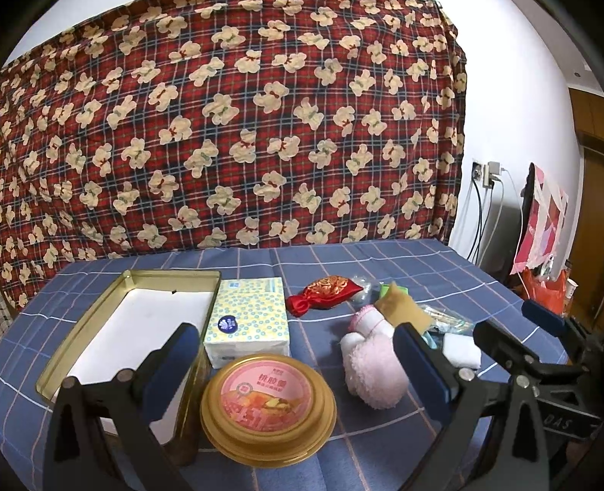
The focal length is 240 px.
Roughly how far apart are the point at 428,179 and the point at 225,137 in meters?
0.59

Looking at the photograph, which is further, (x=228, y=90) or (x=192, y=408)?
(x=228, y=90)

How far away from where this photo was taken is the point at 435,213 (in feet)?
2.23

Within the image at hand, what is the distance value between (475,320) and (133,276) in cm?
62.3

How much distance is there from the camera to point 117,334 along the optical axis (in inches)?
9.62

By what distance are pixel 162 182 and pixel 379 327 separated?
1.635 feet

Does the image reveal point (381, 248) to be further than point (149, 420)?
Yes

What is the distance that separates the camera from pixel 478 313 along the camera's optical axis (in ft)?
1.11

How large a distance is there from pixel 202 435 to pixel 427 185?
0.77m

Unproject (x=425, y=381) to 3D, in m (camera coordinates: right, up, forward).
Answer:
(0.050, -0.053, 0.071)

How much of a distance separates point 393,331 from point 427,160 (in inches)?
22.85

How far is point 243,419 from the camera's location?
0.14 metres

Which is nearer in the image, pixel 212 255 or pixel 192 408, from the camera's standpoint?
pixel 192 408

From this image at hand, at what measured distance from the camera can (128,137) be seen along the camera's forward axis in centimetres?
37.1

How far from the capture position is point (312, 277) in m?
0.46

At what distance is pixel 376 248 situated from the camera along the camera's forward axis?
60.5 cm

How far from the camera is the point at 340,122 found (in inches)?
19.83

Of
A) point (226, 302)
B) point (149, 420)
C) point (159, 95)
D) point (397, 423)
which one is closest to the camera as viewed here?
point (149, 420)

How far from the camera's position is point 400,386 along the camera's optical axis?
0.572 feet

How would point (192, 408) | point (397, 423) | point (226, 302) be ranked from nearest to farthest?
point (192, 408)
point (397, 423)
point (226, 302)

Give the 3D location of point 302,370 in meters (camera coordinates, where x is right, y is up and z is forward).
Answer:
(0.001, -0.112, 0.189)

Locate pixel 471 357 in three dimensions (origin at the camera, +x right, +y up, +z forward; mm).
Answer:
(216, -136, 213)

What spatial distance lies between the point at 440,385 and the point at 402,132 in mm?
648
